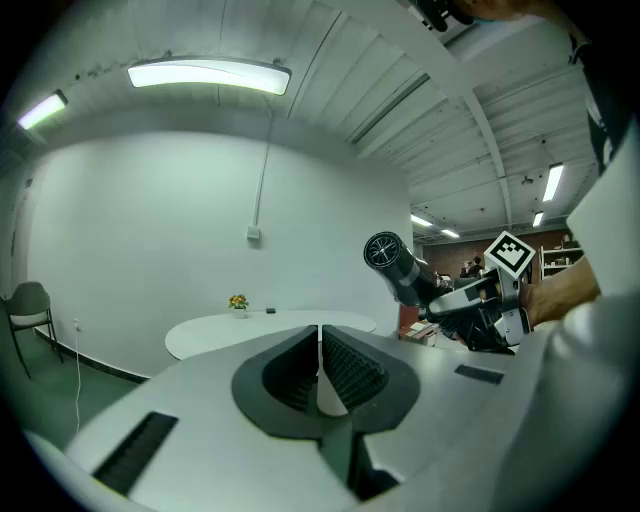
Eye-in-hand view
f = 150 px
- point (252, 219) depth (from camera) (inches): 40
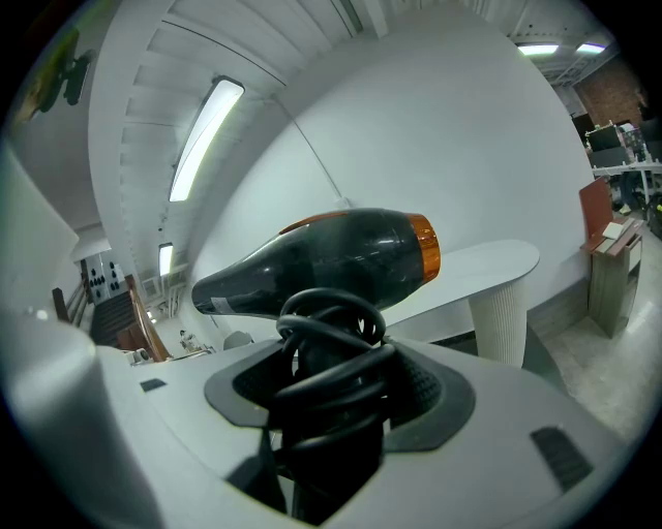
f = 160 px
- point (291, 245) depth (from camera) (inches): 4
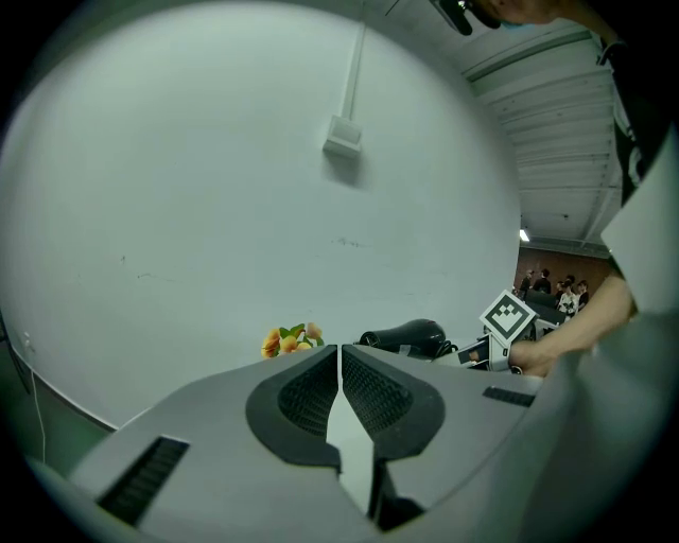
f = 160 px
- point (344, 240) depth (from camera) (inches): 15
